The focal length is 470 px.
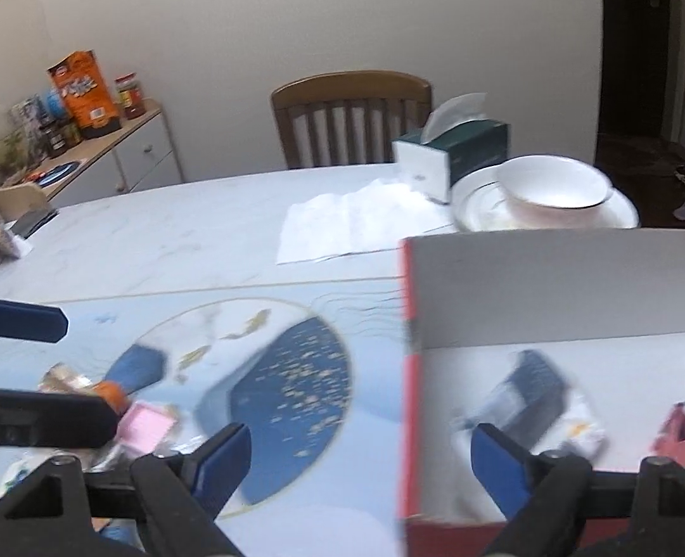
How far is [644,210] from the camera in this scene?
1942mm

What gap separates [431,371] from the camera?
1.202ft

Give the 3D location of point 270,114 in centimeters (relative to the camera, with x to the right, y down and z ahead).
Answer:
(-21.4, -49.0, 133.9)

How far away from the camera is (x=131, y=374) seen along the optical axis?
41.7 cm

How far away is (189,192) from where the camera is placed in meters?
0.754

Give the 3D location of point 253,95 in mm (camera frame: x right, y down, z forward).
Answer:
(-265, -545, 1311)

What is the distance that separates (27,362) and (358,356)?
15.32 inches

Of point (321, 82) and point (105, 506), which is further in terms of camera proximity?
point (321, 82)

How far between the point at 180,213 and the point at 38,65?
1044 mm

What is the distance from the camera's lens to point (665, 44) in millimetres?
2226

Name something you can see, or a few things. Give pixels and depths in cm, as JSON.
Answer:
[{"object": "blue-and-white wipes pack", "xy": [532, 390], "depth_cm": 25.9}, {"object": "pink binder clip", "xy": [681, 431], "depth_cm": 23.1}]

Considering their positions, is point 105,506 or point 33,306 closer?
point 105,506

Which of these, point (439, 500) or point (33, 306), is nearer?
point (33, 306)

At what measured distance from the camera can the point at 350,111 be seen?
4.245 feet

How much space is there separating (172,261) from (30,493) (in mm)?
540

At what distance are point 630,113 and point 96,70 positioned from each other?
2975 mm

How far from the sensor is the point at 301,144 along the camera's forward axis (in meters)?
1.384

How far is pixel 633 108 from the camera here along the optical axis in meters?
2.518
